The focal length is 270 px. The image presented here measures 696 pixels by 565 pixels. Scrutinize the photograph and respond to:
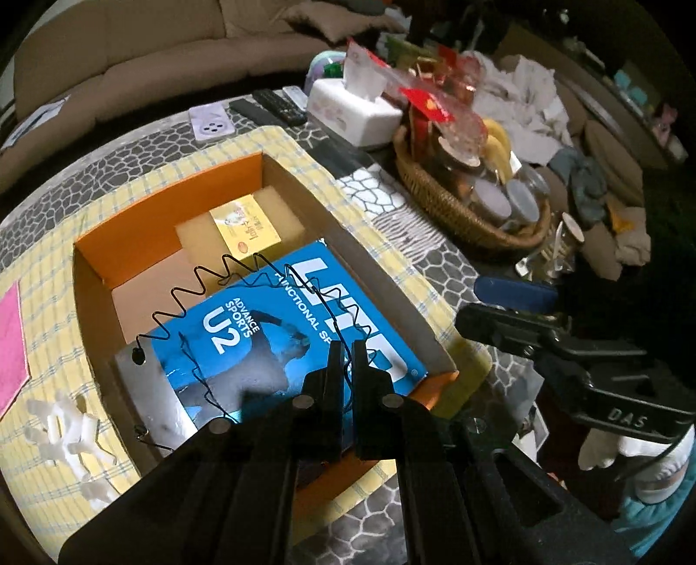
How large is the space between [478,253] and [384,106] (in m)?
0.316

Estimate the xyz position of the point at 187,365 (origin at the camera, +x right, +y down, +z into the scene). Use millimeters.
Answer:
(-123, 66, 175)

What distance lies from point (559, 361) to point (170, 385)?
240mm

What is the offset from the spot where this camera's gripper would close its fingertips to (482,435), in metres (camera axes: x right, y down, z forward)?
(0.041, 0.012, -0.067)

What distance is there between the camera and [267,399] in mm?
181

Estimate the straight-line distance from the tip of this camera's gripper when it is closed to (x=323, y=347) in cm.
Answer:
8.8

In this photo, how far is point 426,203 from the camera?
1.301 feet

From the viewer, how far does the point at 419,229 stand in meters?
0.403

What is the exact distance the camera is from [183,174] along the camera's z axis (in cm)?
34.0

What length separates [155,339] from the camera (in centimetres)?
17.6

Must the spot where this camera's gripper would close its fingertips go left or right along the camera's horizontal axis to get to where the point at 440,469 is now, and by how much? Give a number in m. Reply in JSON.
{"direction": "right", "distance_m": 0.024}

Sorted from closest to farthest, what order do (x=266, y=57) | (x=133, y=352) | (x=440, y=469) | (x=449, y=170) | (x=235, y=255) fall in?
(x=440, y=469), (x=133, y=352), (x=235, y=255), (x=449, y=170), (x=266, y=57)

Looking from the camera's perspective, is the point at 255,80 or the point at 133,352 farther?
the point at 255,80

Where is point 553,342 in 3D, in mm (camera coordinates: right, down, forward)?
(82, 25, 81)

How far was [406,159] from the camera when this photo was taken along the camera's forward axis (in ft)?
1.245

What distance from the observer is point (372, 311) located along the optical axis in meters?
0.244

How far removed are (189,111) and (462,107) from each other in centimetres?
54.1

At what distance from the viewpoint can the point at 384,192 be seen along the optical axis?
426mm

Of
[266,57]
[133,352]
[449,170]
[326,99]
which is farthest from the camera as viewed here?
[266,57]

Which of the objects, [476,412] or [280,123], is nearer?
[476,412]

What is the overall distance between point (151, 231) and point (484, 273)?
473mm

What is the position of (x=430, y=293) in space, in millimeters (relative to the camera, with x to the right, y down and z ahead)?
(112, 17, 344)

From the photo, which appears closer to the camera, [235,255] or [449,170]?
[235,255]

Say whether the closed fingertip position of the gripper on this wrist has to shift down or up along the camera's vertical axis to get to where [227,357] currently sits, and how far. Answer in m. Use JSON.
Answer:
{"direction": "down", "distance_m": 0.025}

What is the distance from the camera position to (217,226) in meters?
0.242

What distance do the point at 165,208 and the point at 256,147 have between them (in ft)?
0.777

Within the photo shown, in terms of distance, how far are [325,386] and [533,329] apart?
8.8 centimetres
